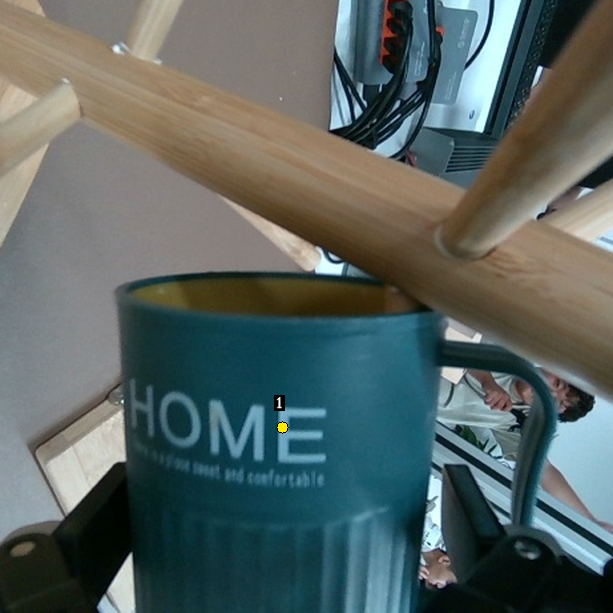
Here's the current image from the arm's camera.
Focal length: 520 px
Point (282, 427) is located 3.1 inches from the end effector's fingertips.
